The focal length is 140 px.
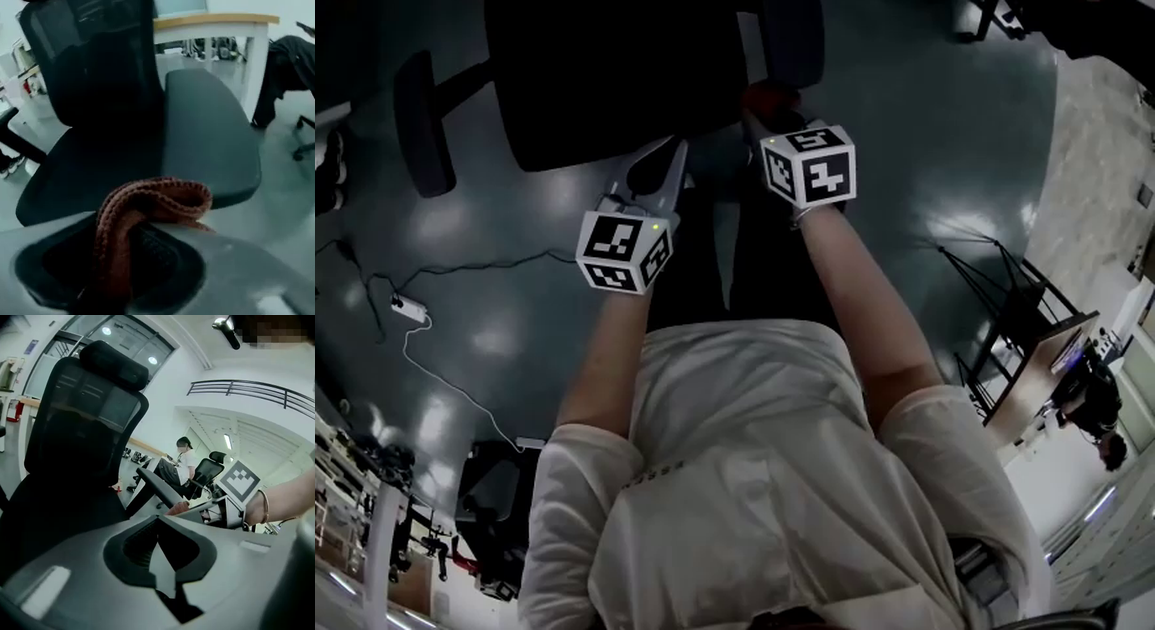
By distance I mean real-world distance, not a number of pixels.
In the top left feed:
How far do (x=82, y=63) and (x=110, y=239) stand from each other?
19.38 inches

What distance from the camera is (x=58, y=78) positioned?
1.241 ft

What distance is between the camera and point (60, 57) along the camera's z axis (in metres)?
0.335

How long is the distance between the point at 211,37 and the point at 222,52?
204.8 cm

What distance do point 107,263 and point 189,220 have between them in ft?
0.198

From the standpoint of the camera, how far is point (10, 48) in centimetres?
173.4

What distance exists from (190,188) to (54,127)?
1.895m

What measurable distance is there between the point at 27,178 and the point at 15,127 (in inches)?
69.18

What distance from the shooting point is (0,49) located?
5.459 feet

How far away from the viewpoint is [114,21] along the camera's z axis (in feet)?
0.918

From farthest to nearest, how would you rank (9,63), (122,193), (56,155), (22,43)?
(9,63) → (22,43) → (56,155) → (122,193)

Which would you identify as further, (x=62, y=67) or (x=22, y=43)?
(x=22, y=43)

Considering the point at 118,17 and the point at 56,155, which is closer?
the point at 118,17

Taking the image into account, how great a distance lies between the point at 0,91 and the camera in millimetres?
660

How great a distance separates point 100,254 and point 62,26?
1.884 feet

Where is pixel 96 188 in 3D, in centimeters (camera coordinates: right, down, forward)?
(-16.2, 8.8, 36.0)

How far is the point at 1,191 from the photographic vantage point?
2.928 feet

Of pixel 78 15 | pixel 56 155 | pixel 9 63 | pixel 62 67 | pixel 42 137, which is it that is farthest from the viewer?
pixel 9 63

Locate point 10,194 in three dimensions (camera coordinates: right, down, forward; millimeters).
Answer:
(-1334, 399, 869)

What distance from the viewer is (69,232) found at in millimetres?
60

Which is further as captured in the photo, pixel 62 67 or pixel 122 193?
pixel 62 67

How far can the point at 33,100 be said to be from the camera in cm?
244.8

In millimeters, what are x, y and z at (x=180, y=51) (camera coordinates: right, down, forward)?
(521, -1902, 2279)
